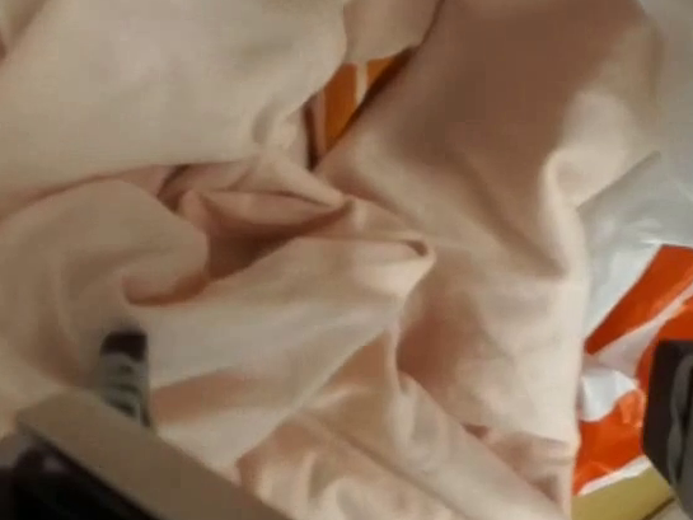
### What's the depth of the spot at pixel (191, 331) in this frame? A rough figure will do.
18 cm

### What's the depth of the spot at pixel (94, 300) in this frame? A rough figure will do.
18 cm

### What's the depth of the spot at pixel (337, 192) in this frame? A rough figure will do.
22 cm

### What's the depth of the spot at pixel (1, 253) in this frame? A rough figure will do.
18 cm

